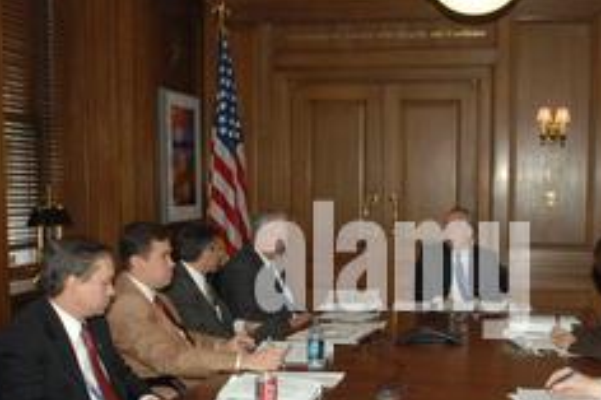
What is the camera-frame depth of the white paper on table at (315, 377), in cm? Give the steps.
Edges: (277, 376), (344, 376)
Physical size across the view: about 22.3 cm
Size in the image = 344 - 277 = 67 px
Focal length: about 950 px
Depth = focal length * physical size / size in the image = 950 * 22.3 / 67 = 316.2 cm
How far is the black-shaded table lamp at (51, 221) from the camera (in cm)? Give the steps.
Edges: (50, 185), (40, 258)
Physical size across the view: about 38.1 cm
Size in the image = sqrt((50 - 40)^2 + (258 - 185)^2) = 74 px
Depth = focal length * physical size / size in the image = 950 * 38.1 / 74 = 489.1 cm
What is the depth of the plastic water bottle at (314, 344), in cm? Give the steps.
Edges: (313, 324), (313, 369)
Physical size across the view: about 16.4 cm
Size in the image = 369 - 324 = 45 px
Depth = focal length * physical size / size in the image = 950 * 16.4 / 45 = 346.2 cm
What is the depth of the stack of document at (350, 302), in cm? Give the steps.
Edges: (313, 301), (385, 301)
Physical size across the view: about 39.9 cm
Size in the image = 385 - 313 = 72 px
Depth = focal length * physical size / size in the image = 950 * 39.9 / 72 = 526.5 cm
